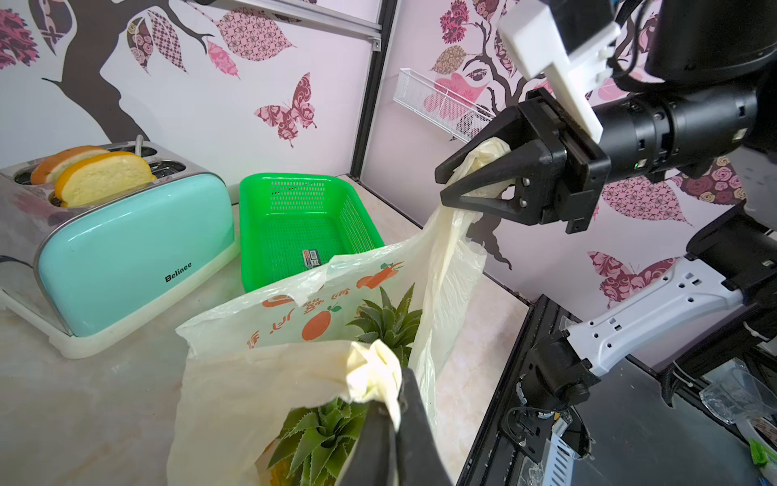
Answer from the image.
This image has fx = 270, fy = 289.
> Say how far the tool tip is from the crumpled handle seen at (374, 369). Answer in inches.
About 0.9 in.
